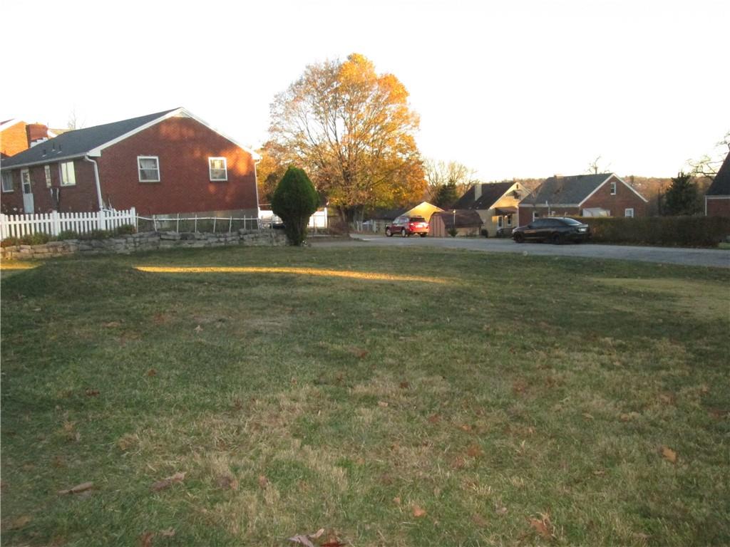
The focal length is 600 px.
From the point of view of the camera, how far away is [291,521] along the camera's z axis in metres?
3.07

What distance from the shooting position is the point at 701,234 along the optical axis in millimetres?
27703

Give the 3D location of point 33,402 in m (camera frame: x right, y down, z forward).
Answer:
(-2.59, 1.01, 4.65)

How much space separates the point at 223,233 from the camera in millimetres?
22531

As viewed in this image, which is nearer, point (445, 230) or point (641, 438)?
point (641, 438)

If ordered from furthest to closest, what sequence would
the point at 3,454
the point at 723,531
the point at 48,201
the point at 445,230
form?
the point at 445,230
the point at 48,201
the point at 3,454
the point at 723,531

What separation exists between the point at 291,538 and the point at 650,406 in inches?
135

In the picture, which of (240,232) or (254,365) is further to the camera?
(240,232)

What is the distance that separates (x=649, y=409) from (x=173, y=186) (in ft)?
85.4

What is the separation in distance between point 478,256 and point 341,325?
12.6 metres

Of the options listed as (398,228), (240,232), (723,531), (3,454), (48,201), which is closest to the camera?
(723,531)

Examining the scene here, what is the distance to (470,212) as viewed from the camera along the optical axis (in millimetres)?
68875

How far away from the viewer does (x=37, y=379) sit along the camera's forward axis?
516 cm

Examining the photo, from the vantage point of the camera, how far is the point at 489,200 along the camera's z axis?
7150 cm

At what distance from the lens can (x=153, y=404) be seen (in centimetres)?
468

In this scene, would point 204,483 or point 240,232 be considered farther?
point 240,232

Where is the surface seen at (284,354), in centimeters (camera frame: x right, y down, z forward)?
(-85, 85, 624)

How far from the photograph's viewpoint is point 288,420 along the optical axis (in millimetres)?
4418

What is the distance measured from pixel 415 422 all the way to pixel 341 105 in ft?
144

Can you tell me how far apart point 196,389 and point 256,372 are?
671 millimetres

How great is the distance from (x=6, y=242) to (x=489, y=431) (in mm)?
16477

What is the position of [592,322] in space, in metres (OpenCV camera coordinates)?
(3.30, 0.71, 8.67)

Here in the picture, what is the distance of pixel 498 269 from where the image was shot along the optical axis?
1611 centimetres
